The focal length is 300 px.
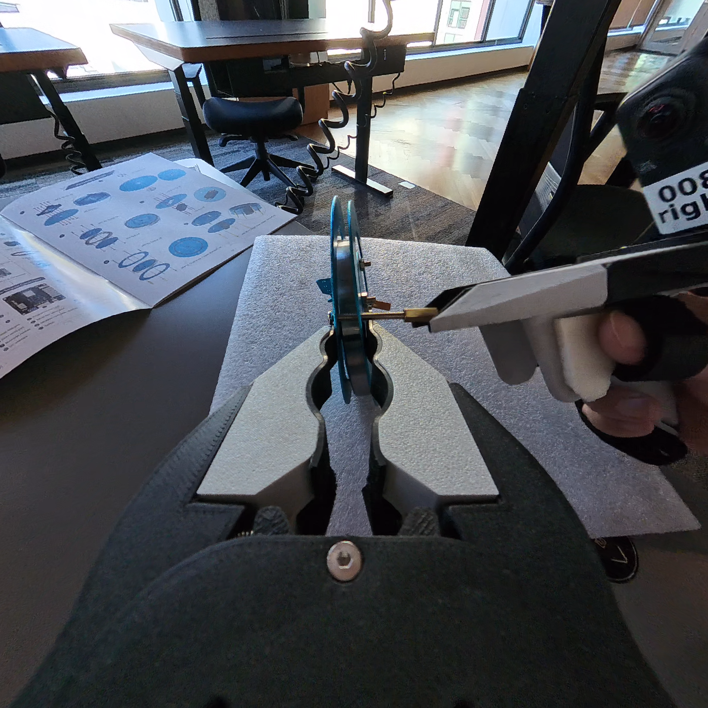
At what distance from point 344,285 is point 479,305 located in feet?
0.183

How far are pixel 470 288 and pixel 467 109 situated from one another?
4548 millimetres

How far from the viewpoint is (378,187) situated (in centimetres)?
199.9

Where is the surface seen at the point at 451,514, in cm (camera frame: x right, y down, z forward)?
(2.0, 3.3, 6.1)

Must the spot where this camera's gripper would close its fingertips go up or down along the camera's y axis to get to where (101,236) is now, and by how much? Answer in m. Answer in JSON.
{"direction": "up", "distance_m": 0.116}

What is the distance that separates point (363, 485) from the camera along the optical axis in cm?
17.4

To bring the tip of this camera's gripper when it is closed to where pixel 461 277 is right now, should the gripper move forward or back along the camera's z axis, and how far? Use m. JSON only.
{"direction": "forward", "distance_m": 0.151}

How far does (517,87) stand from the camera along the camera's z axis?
4272 millimetres

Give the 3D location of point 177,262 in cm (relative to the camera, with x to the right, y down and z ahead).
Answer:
(-18.4, -9.5, 30.8)

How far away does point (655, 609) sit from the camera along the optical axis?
14.2 cm

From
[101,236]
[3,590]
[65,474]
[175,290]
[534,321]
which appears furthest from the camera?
[101,236]

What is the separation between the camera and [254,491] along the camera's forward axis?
6.5 cm

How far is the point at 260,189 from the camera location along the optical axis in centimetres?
201.4

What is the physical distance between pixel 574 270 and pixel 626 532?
15.2 cm

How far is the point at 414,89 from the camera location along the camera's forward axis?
13.078ft

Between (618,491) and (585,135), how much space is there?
2.377ft

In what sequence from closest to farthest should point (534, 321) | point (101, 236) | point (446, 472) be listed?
point (446, 472)
point (534, 321)
point (101, 236)

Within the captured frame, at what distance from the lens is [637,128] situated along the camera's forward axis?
0.507 feet

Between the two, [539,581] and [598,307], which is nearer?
[539,581]

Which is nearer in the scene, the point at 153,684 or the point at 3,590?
the point at 153,684

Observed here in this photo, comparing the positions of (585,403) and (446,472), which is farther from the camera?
(585,403)

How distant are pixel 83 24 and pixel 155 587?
3.693 meters

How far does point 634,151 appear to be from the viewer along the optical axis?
0.161 m

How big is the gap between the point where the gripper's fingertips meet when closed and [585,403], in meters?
0.133

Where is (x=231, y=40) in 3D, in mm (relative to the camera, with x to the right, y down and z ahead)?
(-419, -1071, 1015)

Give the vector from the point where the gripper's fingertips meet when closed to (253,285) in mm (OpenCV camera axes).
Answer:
(-97, -52, 134)

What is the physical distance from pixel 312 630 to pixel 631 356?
0.145 m
